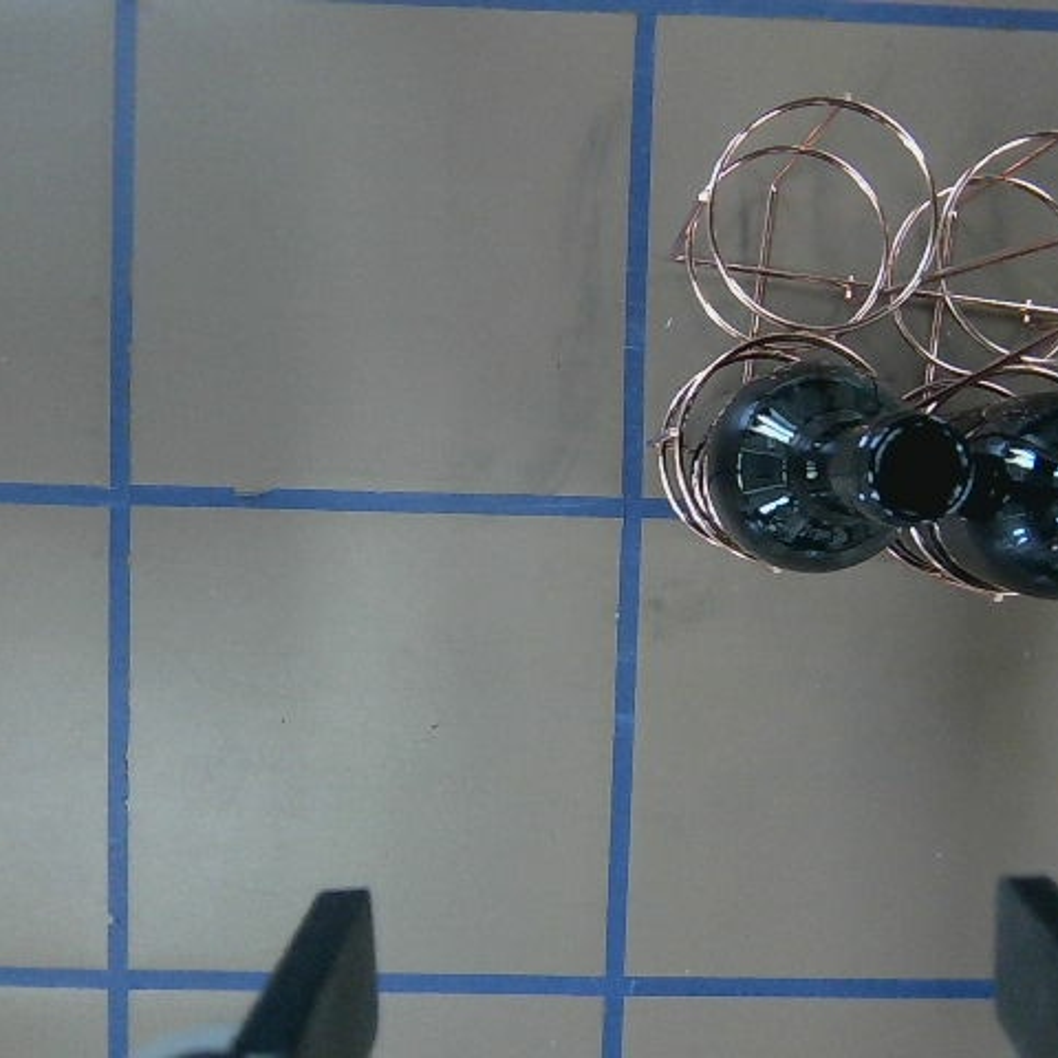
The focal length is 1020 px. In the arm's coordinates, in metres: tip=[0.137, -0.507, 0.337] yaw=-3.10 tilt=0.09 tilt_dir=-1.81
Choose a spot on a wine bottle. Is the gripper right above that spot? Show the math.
Wine bottle: at (790, 428)
Going straight down, the gripper lands at: (613, 644)
Gap right in the picture: about 0.053 m
Gap up in the picture: about 0.090 m
Picture right, in the arm's axes = (cos(yaw), sin(yaw)) = (cos(-3.10), sin(-3.10)) = (-0.999, -0.042)
Picture up, in the arm's axes = (-sin(yaw), cos(yaw)) = (0.042, -0.999)
Move = gap right * picture right + gap up * picture up = 0.053 * (-0.999, -0.042) + 0.090 * (0.042, -0.999) = (-0.049, -0.092) m
New position = tip + move = (0.137, -0.507) + (-0.049, -0.092) = (0.088, -0.599) m
Distance to move = sqrt((-0.049)^2 + (-0.092)^2) = 0.104 m
Lined up (within 0.02 m)? 0.104 >= 0.02, so no
